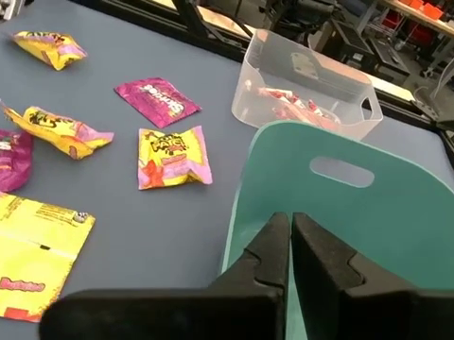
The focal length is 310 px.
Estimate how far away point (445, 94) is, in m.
3.491
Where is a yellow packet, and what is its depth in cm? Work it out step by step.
Location: (22, 235)
Opposite edges: (1, 315), (32, 200)
Apparent span = sqrt((32 - 1)**2 + (315 - 200)**2) = 119 px
Real span ~ 8.1 cm
Depth = focal length * real span / apparent span = 310 * 8.1 / 119 = 21.1 cm
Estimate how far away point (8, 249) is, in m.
0.204
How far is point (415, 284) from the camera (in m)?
0.260
